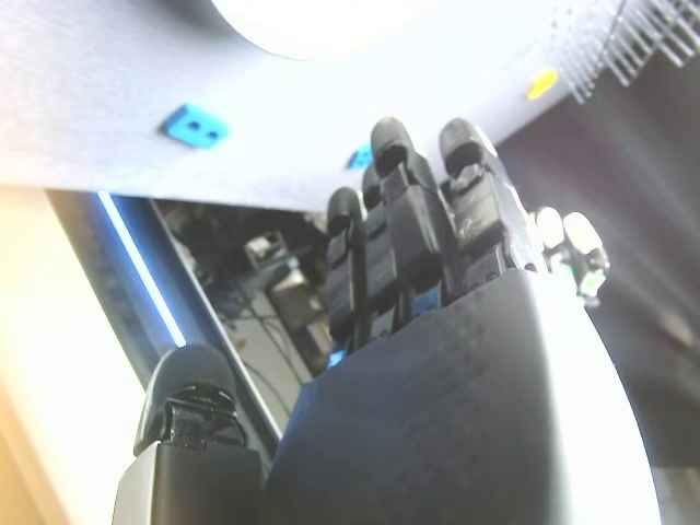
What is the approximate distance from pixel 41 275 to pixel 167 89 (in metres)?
0.342

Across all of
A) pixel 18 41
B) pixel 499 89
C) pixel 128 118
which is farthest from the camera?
pixel 499 89

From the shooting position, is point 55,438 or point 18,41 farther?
point 55,438

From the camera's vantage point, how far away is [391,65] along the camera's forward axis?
337 mm

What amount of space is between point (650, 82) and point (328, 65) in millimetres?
792

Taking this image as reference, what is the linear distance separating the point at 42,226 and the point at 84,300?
0.359ft

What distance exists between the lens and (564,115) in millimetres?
841

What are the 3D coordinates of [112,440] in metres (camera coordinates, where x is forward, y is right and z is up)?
(0.385, -0.284, -0.174)

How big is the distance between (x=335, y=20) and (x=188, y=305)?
0.433 metres

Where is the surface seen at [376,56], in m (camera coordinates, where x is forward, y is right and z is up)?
(0.316, 0.002, 0.196)

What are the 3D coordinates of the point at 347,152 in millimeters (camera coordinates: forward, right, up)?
(452, -34, 159)

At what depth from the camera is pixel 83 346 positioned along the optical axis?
0.411 meters

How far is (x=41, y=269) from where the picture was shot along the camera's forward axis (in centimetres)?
42.0

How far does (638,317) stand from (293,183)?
885 millimetres

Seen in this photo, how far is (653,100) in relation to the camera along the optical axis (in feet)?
2.436

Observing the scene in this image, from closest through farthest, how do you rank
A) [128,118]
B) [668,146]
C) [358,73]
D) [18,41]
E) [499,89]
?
[18,41]
[128,118]
[358,73]
[499,89]
[668,146]

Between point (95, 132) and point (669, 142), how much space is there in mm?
974

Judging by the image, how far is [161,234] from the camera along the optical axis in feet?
1.866

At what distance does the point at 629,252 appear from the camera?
2.782 feet

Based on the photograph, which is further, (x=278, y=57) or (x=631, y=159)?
(x=631, y=159)

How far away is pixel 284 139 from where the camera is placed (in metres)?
0.354

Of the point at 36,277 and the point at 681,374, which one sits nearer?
the point at 36,277

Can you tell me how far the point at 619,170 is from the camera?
2.668 feet
